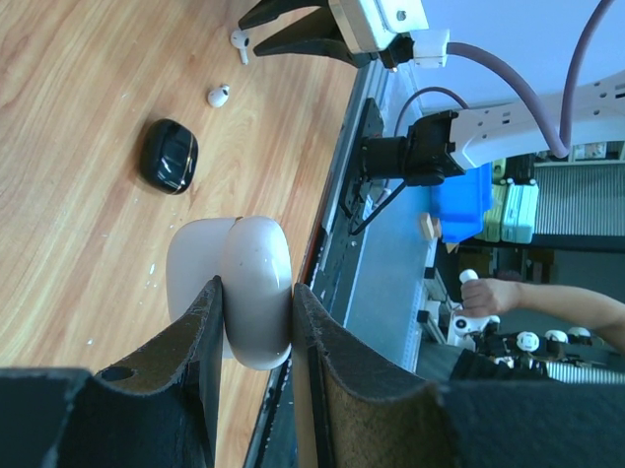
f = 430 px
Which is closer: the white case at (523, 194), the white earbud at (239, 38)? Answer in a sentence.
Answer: Between the white case at (523, 194) and the white earbud at (239, 38), the one that comes first in depth is the white earbud.
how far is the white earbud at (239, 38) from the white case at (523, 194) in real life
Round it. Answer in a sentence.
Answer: The real-world distance between the white case at (523, 194) and the white earbud at (239, 38) is approximately 14 feet.
